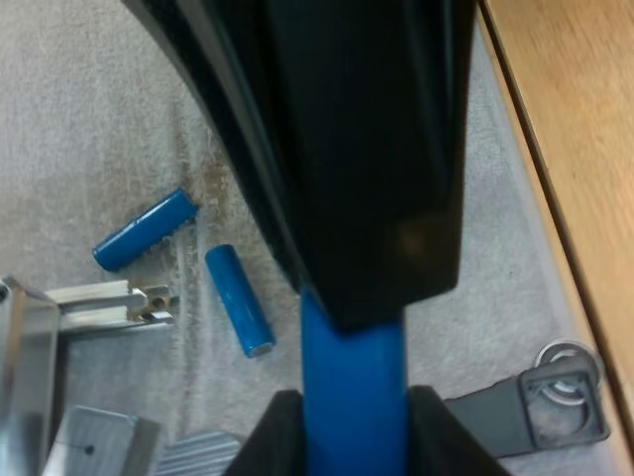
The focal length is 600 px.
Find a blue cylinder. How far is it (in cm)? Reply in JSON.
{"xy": [243, 307], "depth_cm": 32.9}
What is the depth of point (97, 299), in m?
0.34
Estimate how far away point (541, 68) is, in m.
0.36
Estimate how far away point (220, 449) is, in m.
0.29
